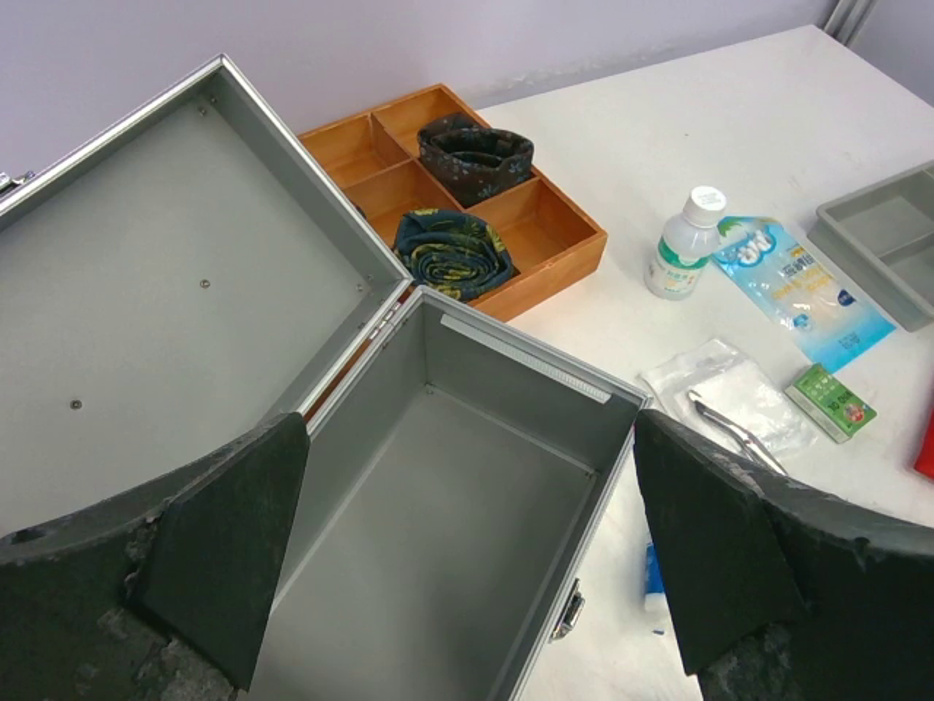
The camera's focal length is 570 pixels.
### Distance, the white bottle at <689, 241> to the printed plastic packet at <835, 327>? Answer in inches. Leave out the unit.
6.4

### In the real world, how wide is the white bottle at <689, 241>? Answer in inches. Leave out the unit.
1.8

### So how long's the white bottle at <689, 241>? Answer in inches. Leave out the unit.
4.0

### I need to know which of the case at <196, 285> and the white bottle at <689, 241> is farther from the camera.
white bottle

